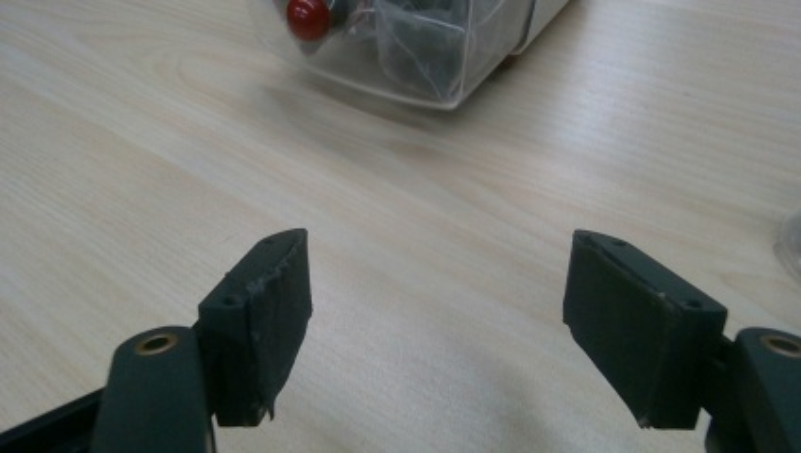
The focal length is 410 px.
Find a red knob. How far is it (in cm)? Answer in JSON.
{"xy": [305, 23], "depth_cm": 15.6}
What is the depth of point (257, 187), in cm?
18.2
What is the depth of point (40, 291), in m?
0.15
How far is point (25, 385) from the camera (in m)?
0.13
